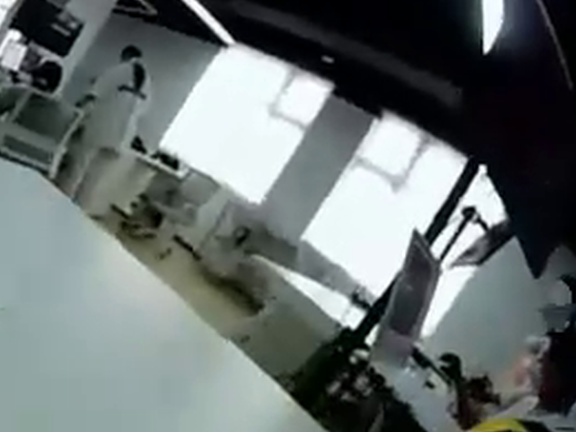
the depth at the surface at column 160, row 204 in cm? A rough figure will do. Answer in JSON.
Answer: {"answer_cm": 465}
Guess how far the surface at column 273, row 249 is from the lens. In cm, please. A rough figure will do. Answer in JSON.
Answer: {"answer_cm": 503}
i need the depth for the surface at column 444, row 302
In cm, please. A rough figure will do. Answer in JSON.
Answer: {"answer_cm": 440}
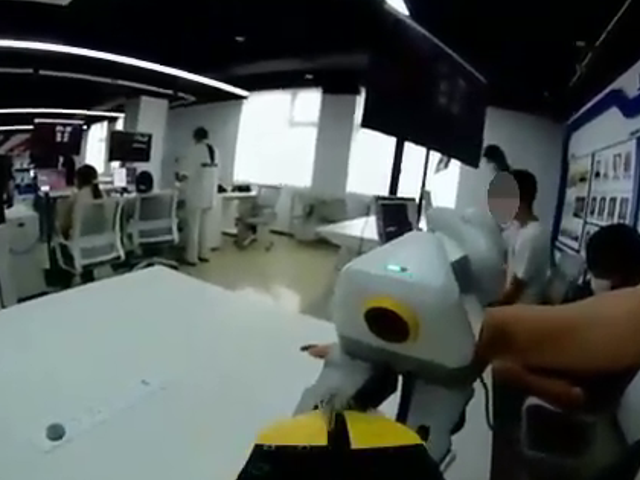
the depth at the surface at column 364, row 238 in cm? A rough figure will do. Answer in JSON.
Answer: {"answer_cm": 224}
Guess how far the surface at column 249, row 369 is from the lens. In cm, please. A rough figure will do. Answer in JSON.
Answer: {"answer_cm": 60}
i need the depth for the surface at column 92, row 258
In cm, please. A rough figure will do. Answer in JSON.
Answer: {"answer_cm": 213}
